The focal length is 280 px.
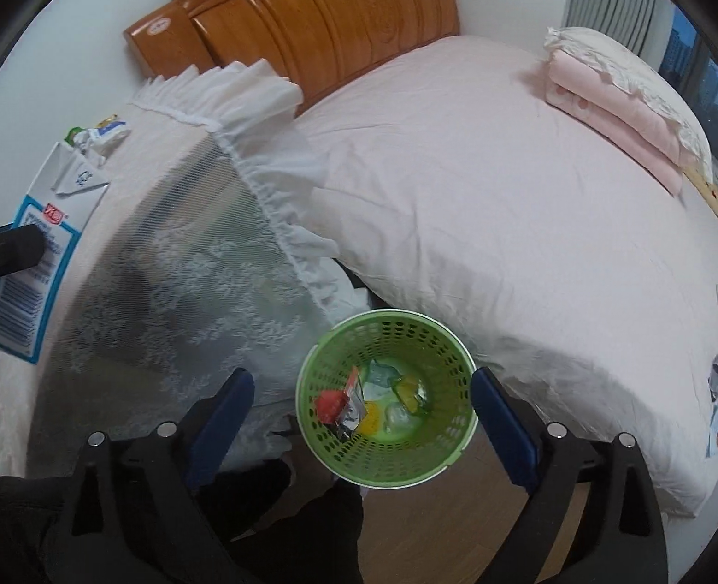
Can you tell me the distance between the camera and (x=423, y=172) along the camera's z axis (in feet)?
1.834

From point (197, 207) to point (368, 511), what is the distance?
972mm

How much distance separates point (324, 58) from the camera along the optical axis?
2.044ft

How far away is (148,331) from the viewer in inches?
9.83

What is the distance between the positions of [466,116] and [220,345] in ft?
2.595

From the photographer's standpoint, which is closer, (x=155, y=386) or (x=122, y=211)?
(x=122, y=211)

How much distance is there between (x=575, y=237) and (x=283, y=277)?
1.882 ft

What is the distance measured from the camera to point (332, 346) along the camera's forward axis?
0.439 metres

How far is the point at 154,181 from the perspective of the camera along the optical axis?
190 millimetres

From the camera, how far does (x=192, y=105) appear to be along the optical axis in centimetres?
23.1

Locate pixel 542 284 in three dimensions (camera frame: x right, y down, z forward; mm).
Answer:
(329, -14, 435)

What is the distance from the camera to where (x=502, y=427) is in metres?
0.080

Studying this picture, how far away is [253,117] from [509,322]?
1.512ft

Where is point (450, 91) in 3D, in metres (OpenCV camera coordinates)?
(0.284, -0.629, 0.698)

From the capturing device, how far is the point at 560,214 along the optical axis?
0.490 m

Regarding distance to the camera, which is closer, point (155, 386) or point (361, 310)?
point (155, 386)

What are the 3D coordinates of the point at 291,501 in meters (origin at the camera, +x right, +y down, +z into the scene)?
(-0.236, 0.721, 0.769)

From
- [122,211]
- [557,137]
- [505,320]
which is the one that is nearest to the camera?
[122,211]

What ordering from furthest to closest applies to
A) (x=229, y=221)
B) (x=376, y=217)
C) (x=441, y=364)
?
(x=376, y=217) → (x=441, y=364) → (x=229, y=221)

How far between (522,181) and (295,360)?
0.607 m

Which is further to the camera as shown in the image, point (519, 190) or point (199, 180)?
point (519, 190)

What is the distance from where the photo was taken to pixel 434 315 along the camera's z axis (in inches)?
19.81

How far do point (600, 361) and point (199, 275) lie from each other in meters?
0.630
